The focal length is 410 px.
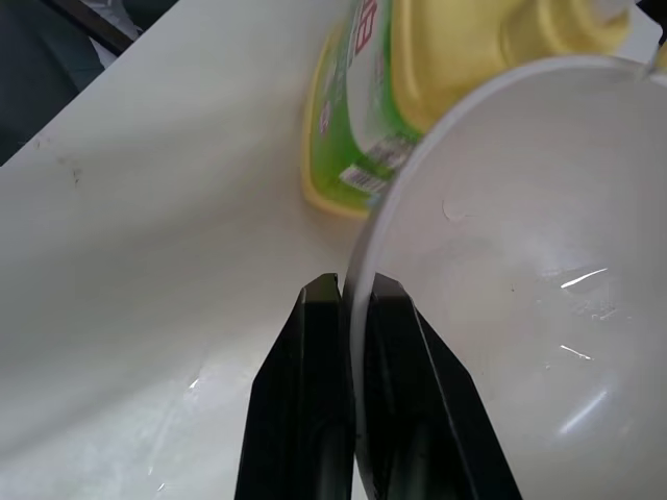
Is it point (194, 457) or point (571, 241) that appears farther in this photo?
point (194, 457)

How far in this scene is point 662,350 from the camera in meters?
0.142

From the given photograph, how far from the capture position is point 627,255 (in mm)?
138

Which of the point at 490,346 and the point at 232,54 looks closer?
the point at 490,346

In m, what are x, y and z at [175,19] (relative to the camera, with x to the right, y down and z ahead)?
(-0.097, -0.147, 0.259)

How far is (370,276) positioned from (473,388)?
0.98 inches

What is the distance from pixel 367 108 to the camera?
161 millimetres

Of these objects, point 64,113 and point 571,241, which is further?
point 64,113

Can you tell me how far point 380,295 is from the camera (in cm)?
7.5

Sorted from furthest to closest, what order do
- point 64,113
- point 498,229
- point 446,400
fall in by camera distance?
point 64,113
point 498,229
point 446,400

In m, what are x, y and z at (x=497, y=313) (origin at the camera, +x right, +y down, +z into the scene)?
(0.055, 0.021, 0.134)

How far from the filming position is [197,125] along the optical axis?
255mm

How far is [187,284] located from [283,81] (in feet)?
0.490

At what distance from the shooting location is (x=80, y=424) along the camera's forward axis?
215 millimetres

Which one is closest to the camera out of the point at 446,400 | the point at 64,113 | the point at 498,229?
the point at 446,400

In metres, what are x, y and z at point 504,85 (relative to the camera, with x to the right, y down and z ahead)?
(0.036, -0.034, 0.084)

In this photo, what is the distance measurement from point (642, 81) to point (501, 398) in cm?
9.8

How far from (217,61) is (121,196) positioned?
0.107 metres

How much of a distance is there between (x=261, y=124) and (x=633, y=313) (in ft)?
0.731

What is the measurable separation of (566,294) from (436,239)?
5.7cm

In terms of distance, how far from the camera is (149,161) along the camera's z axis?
24.3 centimetres

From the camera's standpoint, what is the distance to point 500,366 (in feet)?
0.441

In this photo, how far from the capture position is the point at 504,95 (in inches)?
3.61
